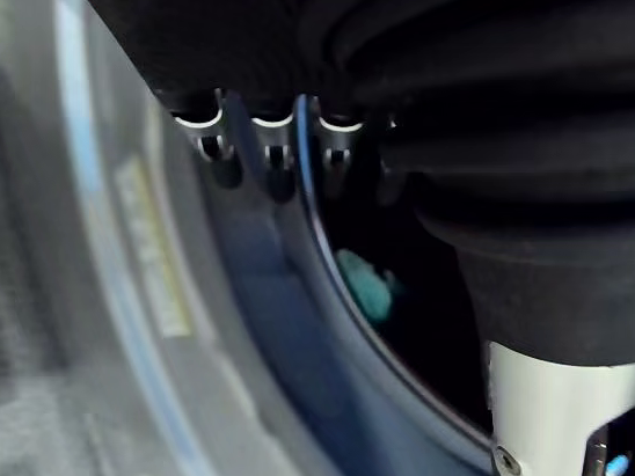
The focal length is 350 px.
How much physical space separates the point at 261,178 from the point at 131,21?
9.5 cm

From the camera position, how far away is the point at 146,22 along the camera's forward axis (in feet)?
0.25

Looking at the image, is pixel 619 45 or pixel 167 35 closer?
pixel 619 45

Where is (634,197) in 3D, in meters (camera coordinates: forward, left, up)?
(0.042, -0.038, 0.005)

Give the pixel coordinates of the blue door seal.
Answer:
[283,327]

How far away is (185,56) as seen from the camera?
90 millimetres

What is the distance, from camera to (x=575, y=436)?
0.06 metres

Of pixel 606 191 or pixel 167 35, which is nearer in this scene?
pixel 606 191

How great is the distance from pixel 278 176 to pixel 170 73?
59mm

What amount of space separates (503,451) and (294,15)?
10.4cm

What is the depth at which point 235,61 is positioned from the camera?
0.09 metres

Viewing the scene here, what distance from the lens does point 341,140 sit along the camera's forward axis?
0.12m

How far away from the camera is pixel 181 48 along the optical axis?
0.09m

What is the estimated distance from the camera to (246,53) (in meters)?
0.09

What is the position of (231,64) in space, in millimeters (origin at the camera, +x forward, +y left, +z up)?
(93, 22, 44)

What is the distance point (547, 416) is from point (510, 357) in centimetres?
1.3

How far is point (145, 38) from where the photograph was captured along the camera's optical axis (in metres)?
0.08

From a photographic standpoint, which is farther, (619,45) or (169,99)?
(169,99)
